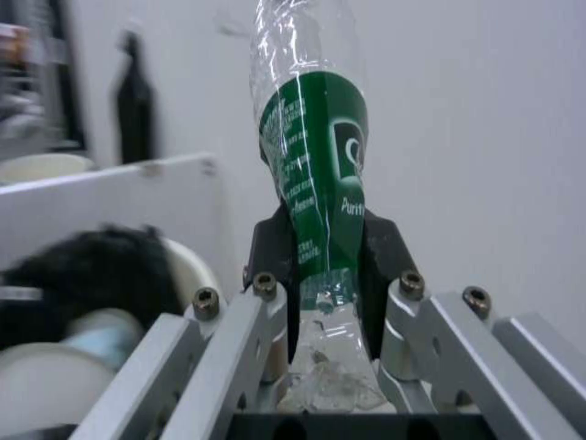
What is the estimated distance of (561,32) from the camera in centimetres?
33.4

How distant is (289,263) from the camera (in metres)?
0.095

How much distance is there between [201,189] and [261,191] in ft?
0.524

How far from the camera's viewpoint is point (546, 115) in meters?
0.354

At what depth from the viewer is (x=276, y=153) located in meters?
0.114

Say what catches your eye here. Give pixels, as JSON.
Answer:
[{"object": "green label", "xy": [317, 158]}]

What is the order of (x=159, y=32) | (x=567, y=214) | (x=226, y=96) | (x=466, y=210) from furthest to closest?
(x=159, y=32)
(x=226, y=96)
(x=466, y=210)
(x=567, y=214)

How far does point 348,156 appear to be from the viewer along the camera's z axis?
0.107m

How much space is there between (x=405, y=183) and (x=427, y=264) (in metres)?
0.105

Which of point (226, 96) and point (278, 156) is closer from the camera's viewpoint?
point (278, 156)

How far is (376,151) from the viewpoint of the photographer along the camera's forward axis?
517 millimetres

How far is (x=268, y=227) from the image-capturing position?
110mm

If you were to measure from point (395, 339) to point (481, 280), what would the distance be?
0.423m

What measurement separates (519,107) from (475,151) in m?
0.061

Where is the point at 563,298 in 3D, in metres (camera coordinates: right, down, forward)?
(0.337, 0.075, 0.368)

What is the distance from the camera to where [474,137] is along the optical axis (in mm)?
409

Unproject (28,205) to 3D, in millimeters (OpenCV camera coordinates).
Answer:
(-465, -17, 525)
